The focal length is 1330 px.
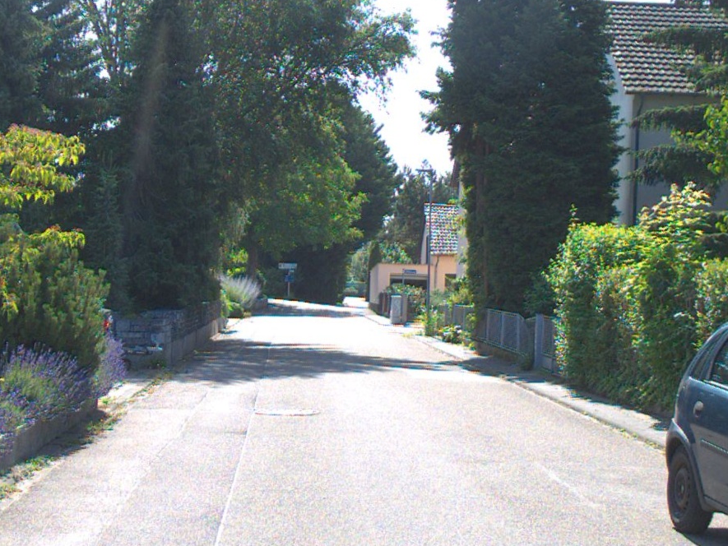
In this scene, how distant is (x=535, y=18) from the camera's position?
31.7m

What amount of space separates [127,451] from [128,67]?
21.7m

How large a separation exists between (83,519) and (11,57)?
17.3 m

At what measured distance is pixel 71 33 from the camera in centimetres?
2672

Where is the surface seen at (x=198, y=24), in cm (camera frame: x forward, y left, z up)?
(3128, 391, 562)

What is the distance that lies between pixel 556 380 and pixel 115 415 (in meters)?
10.1

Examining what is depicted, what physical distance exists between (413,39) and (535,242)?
6789 mm

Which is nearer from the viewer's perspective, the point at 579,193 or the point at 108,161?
the point at 108,161

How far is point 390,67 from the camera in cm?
3539

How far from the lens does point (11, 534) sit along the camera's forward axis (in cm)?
763

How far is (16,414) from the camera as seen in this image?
33.5 ft

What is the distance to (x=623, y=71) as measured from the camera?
122ft

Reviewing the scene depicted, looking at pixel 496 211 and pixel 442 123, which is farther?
pixel 442 123

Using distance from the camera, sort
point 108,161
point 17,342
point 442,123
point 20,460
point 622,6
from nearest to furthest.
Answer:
point 20,460 < point 17,342 < point 108,161 < point 442,123 < point 622,6

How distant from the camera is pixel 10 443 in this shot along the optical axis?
31.6 ft

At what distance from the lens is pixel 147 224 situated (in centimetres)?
2745

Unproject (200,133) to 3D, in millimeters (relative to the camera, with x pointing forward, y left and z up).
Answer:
(28402, 3528, 2859)

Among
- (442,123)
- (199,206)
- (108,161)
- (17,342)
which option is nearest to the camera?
(17,342)

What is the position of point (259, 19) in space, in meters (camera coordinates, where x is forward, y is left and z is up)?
(29.67, 2.34, 5.42)

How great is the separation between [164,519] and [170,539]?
635 mm

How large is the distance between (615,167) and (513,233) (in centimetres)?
595

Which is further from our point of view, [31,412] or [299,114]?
[299,114]

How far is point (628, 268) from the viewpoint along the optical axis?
64.7 feet
